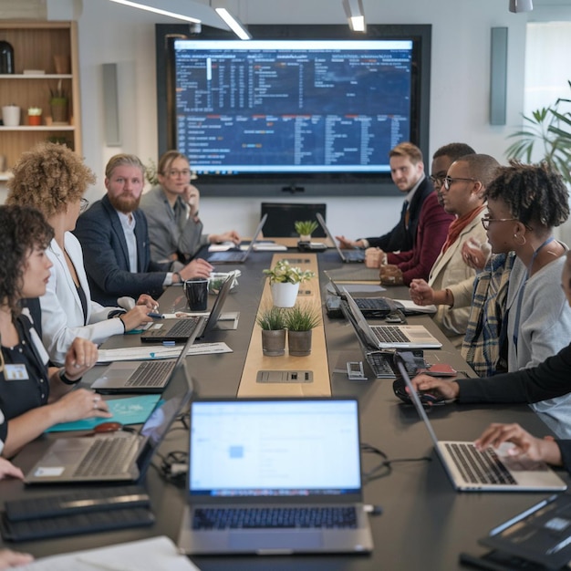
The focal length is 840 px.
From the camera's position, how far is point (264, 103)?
7.12 metres

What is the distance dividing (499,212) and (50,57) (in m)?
5.46

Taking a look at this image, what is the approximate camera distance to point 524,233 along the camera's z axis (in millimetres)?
2617

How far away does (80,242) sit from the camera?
4168mm

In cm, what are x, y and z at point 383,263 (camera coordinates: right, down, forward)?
(57, -13, 491)

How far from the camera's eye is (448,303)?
143 inches

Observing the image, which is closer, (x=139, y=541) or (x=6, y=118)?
(x=139, y=541)

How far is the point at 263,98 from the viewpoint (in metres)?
7.12

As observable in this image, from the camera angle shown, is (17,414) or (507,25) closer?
(17,414)

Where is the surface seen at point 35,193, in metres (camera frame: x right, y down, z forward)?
(-0.89, -0.33, 2.99)

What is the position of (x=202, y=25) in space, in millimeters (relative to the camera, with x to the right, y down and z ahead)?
(-680, -2123, 6879)

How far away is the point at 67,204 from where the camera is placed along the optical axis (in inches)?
119

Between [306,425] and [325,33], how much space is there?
5964mm

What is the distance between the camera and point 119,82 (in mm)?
7184

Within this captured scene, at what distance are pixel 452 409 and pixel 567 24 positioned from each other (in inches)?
228

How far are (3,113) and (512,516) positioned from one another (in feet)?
21.1

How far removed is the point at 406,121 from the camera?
7.14 metres

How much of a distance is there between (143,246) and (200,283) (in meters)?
1.30

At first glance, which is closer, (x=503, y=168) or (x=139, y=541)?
(x=139, y=541)

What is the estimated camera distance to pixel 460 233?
12.5 feet

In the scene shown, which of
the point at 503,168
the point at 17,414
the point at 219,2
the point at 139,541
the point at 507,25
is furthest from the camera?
the point at 507,25

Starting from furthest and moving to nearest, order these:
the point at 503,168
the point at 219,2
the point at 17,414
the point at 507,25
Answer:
the point at 507,25
the point at 219,2
the point at 503,168
the point at 17,414

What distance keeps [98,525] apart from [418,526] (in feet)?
1.82
